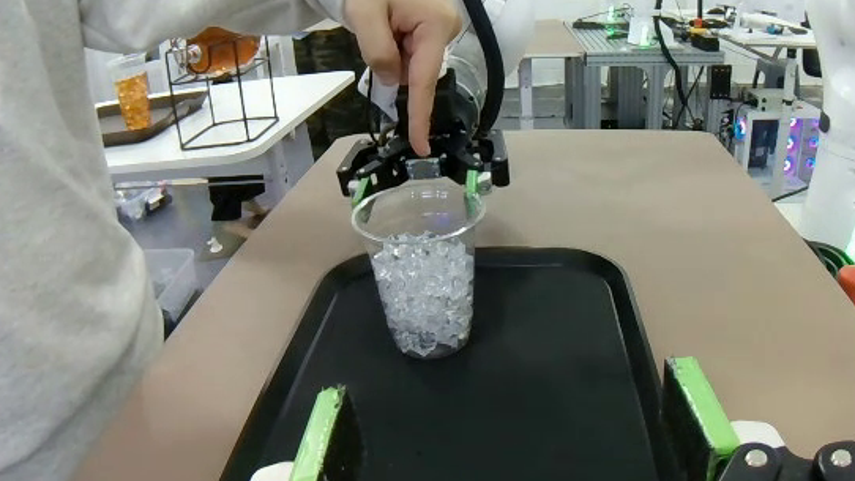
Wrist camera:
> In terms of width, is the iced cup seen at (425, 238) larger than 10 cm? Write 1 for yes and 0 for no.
0
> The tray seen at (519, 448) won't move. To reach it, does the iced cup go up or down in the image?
Down
